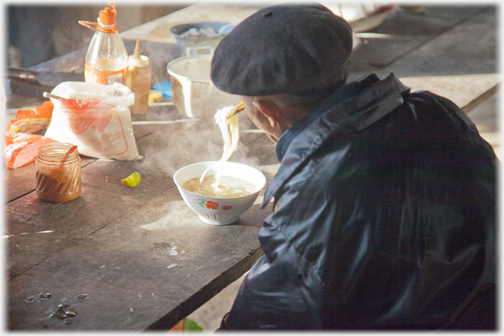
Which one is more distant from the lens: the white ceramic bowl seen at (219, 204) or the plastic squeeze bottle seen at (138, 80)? the plastic squeeze bottle
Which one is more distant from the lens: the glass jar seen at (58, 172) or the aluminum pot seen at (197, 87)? the aluminum pot
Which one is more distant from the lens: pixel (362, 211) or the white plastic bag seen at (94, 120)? the white plastic bag seen at (94, 120)
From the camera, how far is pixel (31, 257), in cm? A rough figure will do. roughly 127 cm
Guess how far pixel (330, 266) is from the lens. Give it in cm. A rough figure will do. roughly 111 cm
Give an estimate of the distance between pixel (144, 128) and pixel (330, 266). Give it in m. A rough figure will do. roughly 0.79 m
